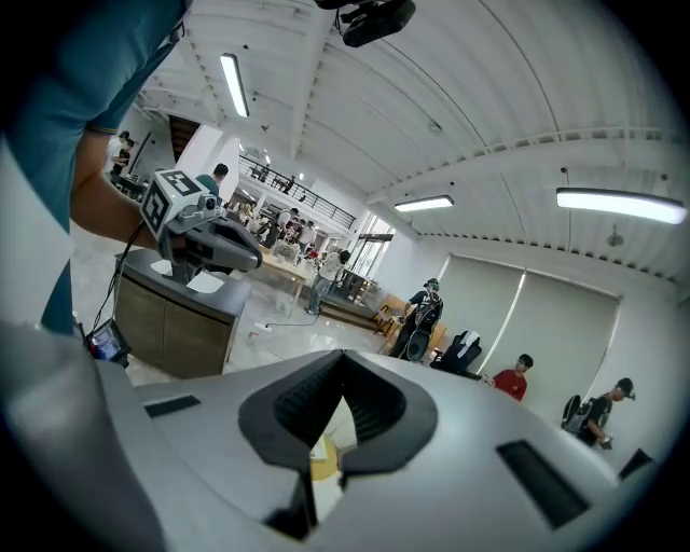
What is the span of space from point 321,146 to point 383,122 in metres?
1.310

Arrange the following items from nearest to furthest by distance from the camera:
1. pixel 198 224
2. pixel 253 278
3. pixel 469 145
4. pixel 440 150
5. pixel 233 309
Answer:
pixel 198 224, pixel 233 309, pixel 469 145, pixel 440 150, pixel 253 278

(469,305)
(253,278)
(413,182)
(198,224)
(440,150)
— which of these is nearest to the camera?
(198,224)

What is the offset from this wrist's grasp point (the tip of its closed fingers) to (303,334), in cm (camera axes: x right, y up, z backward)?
(-62.8, -83.6, -210.1)

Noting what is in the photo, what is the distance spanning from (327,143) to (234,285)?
251.3cm

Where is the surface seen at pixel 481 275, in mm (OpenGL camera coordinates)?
(2578, -56, -2645)

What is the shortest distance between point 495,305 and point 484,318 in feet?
0.974

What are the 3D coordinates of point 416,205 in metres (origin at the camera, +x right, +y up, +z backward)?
(1.036, 1.015, -2.257)

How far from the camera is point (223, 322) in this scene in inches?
26.55

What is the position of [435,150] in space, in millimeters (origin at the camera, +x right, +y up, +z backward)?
(979, 1377, -1455)

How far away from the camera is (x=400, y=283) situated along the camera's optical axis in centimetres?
429.0

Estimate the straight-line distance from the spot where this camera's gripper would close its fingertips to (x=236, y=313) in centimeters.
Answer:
82.1

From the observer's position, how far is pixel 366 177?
9.123 feet

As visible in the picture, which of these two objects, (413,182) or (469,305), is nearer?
(413,182)

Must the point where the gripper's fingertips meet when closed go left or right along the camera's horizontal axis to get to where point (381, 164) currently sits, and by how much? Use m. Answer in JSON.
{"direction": "right", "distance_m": 0.513}

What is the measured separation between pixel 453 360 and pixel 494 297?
132.8 cm

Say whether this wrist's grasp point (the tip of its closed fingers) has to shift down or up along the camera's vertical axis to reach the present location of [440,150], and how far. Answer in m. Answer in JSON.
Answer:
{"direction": "up", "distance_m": 1.407}

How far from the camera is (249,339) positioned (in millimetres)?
1544

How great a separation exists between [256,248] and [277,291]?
3329 millimetres

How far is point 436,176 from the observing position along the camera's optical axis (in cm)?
173.5

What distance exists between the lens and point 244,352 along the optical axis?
4.377ft

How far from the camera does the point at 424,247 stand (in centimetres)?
397.1

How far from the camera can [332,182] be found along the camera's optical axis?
312.1cm

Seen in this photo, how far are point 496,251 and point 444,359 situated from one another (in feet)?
6.978

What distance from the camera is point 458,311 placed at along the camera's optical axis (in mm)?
2829

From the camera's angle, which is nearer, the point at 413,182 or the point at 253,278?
the point at 413,182

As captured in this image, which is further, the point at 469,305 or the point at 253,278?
the point at 253,278
